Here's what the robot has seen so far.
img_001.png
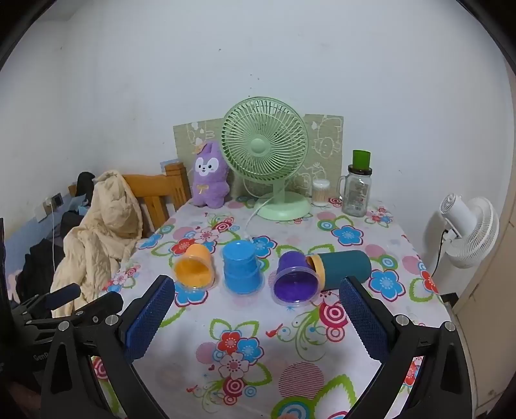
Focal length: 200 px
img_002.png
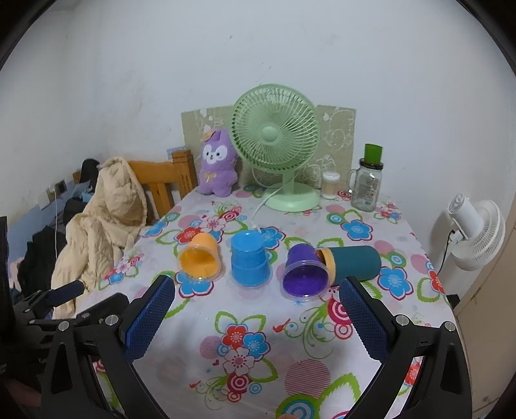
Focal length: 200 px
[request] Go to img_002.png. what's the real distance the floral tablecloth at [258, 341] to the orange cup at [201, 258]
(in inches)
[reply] The distance separating the floral tablecloth at [258, 341] and the orange cup at [201, 258] is roughly 7.5 inches.
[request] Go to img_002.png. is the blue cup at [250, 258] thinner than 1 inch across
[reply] No.
